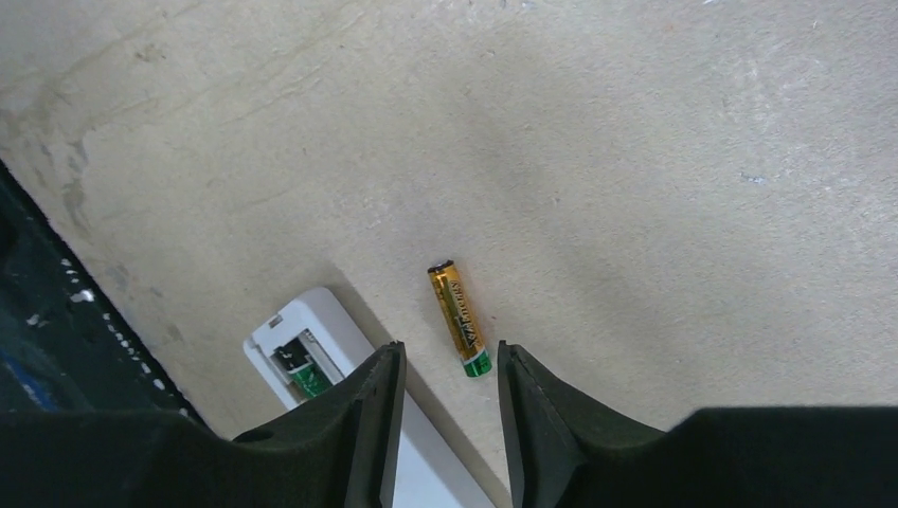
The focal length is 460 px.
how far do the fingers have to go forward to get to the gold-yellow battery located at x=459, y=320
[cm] 1.4 cm
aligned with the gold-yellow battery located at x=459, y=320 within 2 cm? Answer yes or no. yes
